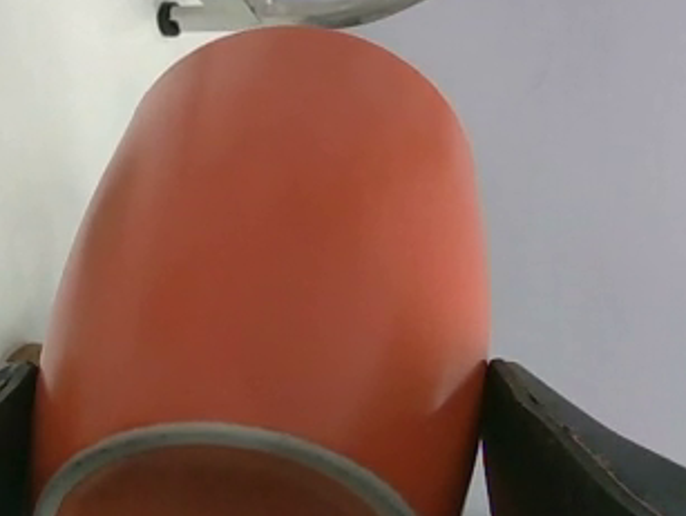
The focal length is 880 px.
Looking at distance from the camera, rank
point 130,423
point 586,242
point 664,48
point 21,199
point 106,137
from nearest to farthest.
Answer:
1. point 130,423
2. point 21,199
3. point 106,137
4. point 664,48
5. point 586,242

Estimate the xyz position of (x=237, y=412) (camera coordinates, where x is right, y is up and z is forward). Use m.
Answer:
(-0.013, -0.018, 0.102)

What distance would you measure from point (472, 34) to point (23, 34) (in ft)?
1.388

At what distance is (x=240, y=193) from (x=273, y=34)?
3.9 centimetres

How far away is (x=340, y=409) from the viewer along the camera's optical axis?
0.107 metres

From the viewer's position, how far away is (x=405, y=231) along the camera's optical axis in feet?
0.418

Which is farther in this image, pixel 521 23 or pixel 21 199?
pixel 521 23

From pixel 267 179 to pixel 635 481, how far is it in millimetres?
61

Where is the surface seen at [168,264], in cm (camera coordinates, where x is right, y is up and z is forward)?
(-2.3, -0.1, 11.6)

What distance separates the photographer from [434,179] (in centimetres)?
13.9

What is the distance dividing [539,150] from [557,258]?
0.327 feet

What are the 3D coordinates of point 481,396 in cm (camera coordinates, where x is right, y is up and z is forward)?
(2.1, -2.2, 14.0)

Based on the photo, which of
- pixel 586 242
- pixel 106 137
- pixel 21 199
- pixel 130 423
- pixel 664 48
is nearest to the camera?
pixel 130 423

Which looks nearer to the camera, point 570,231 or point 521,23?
point 521,23

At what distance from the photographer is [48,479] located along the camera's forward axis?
0.111m

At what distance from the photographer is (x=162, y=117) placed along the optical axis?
14.0cm

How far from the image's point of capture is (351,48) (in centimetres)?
14.8

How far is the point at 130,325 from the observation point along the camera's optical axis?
0.112m

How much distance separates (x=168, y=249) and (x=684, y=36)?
682 mm

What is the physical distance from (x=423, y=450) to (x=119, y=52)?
0.481 m

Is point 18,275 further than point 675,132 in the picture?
No

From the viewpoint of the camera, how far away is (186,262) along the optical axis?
115 mm

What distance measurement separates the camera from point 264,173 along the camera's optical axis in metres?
0.123
